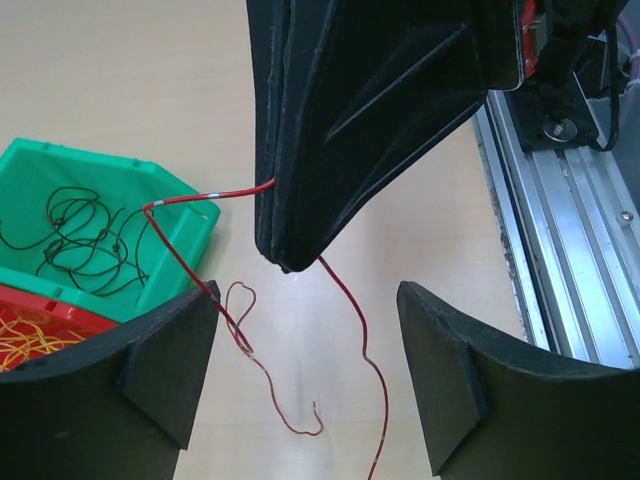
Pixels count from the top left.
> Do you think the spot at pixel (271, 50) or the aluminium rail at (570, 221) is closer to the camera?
The spot at pixel (271, 50) is nearer.
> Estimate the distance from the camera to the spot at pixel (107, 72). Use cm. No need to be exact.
It's about 48 cm away.
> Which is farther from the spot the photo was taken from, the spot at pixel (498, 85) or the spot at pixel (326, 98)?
The spot at pixel (498, 85), I'd say.
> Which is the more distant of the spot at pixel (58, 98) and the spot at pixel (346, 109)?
The spot at pixel (58, 98) is the farther one.
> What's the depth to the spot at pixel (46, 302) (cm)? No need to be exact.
Estimated at 26 cm.
